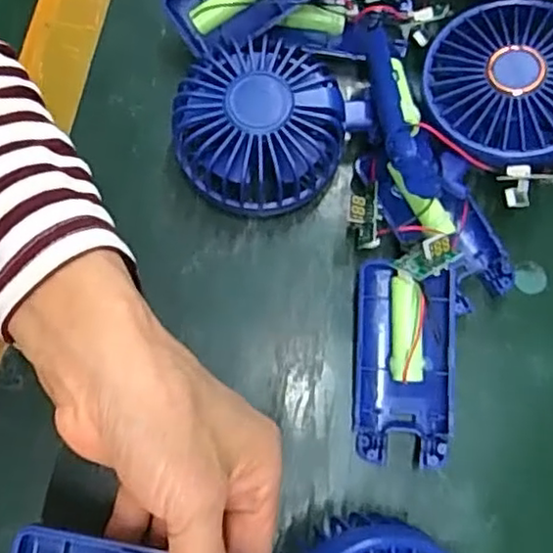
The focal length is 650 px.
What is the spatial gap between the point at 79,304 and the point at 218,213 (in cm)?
11.7

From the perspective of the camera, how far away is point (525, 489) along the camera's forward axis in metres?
0.309

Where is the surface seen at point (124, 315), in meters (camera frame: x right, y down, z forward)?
(-0.053, 0.013, 0.227)

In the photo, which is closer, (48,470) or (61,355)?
(61,355)

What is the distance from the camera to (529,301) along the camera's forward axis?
1.066 ft

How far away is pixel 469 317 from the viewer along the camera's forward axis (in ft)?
1.058

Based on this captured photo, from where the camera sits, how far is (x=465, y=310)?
314 mm

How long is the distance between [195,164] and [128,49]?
0.094 m

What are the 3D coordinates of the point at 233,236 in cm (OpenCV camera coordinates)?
(-2.2, -2.1, 33.3)

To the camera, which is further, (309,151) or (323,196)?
(323,196)

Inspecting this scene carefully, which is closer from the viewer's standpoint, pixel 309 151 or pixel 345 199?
pixel 309 151

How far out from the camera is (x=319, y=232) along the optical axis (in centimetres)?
33.4

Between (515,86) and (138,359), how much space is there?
21.5cm

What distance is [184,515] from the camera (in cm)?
21.6

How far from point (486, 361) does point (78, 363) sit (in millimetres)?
194

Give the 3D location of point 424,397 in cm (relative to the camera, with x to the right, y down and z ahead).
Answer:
(7.0, 5.6, 30.8)

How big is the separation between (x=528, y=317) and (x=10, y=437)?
0.840 ft

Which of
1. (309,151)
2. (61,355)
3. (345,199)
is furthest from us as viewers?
(345,199)

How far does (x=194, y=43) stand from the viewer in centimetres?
33.9

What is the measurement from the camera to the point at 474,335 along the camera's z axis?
1.049 ft

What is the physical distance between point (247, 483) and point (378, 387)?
3.68 inches

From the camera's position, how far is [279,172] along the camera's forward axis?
0.308 m

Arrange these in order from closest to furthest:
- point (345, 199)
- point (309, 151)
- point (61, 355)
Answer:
point (61, 355), point (309, 151), point (345, 199)
